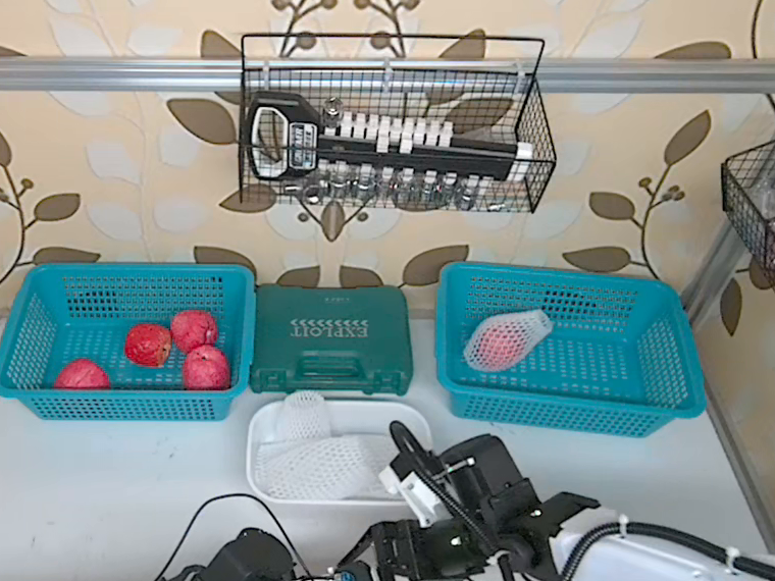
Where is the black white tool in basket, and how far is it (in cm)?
(347, 153), 85.9 cm
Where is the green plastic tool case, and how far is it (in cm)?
(306, 338), 114.0 cm
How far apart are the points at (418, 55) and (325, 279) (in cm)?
38.5
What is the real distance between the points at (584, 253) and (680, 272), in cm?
16.7
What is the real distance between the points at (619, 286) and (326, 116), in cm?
59.2
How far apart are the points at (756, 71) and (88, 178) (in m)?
0.883
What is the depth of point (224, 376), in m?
1.082
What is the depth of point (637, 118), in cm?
99.8
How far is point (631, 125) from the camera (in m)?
0.982
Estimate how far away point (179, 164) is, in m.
1.046
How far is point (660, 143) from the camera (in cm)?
102.3
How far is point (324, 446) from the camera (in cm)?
92.9
